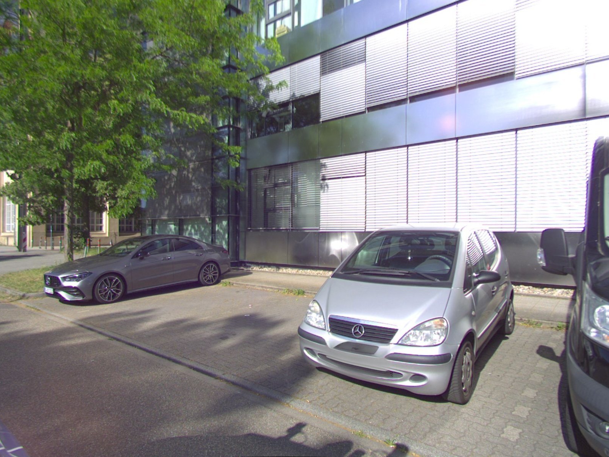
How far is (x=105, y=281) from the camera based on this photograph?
794cm

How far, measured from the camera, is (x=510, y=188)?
8.79 metres

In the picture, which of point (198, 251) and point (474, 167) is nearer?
point (474, 167)

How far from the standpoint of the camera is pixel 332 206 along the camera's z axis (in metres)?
11.7

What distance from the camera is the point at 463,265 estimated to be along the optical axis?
3849 mm

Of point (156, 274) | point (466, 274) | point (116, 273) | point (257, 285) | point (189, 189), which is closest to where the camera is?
point (466, 274)

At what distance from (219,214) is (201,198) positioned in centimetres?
99

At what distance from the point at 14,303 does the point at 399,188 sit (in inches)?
384

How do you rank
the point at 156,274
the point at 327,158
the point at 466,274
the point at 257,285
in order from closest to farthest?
the point at 466,274 < the point at 156,274 < the point at 257,285 < the point at 327,158

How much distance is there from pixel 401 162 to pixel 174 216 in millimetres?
9785

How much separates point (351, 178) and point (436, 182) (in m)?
2.45

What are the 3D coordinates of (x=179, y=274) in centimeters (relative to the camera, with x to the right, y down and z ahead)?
(-319, 114, 949)

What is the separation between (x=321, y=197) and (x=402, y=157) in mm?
2779

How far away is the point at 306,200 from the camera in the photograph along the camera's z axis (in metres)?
12.9

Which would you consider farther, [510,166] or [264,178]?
[264,178]

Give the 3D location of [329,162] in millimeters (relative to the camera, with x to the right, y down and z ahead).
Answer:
(768, -1961, 11708)

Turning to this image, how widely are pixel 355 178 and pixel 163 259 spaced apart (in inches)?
227

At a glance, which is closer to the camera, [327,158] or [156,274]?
[156,274]

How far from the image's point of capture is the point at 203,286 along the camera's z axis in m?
10.1

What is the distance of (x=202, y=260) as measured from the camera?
989 cm

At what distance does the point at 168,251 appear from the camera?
9.22 meters

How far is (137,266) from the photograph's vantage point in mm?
8473

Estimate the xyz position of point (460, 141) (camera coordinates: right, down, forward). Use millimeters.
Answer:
(3756, -2037, 9390)
